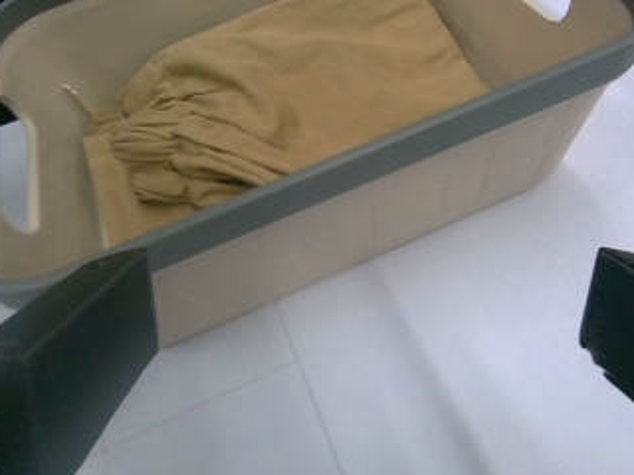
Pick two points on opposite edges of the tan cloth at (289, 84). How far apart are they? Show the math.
True size ≈ 20.5 cm
Opposite edges: (115, 156), (441, 22)
Apparent size = √((441 − 115)² + (156 − 22)²) = 352 px
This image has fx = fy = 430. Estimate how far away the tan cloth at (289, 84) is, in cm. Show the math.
Depth = focal length × true size / apparent size = 430 × 20.5 / 352 = 25.0 cm
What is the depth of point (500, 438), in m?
0.167
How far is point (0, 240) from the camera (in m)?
0.161
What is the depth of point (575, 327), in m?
0.184
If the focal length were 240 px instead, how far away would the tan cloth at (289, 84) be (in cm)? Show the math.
Depth = focal length × true size / apparent size = 240 × 20.5 / 352 = 14.0 cm
